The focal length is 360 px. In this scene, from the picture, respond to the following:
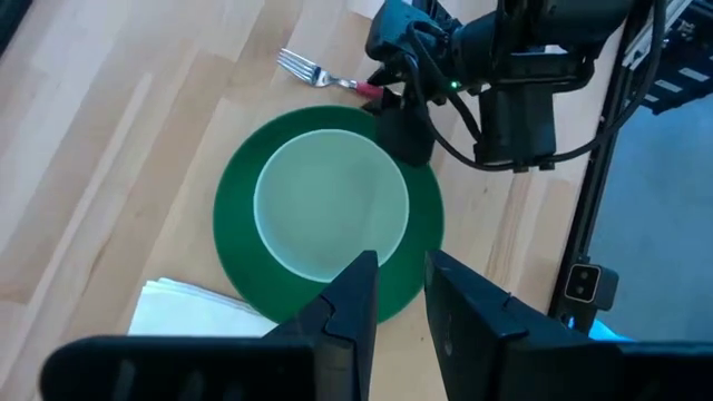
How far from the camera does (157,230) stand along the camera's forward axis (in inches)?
16.12

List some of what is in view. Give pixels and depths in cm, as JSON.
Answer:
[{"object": "pale bowl", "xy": [332, 203], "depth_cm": 42.1}]

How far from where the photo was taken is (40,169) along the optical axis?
0.402 m

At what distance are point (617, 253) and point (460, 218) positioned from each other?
1.018m

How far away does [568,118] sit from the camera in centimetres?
48.6

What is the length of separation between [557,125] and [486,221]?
0.170 meters

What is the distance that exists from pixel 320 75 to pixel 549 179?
1.072 feet

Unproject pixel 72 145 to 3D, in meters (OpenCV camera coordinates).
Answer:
(-0.329, -0.068, 0.409)

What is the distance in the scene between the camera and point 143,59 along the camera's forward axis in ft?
1.408

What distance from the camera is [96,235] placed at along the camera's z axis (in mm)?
402

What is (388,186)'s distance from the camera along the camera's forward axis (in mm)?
390

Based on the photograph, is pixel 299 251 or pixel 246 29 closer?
pixel 299 251

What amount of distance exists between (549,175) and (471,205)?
11.8cm

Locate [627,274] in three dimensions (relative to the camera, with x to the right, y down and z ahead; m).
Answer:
(0.872, 0.227, 1.160)

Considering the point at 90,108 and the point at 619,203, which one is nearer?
the point at 90,108

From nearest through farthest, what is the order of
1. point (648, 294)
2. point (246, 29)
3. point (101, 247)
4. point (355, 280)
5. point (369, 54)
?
point (355, 280) < point (369, 54) < point (101, 247) < point (246, 29) < point (648, 294)

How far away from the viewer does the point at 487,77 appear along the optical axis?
299 millimetres

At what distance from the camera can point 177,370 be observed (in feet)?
0.117
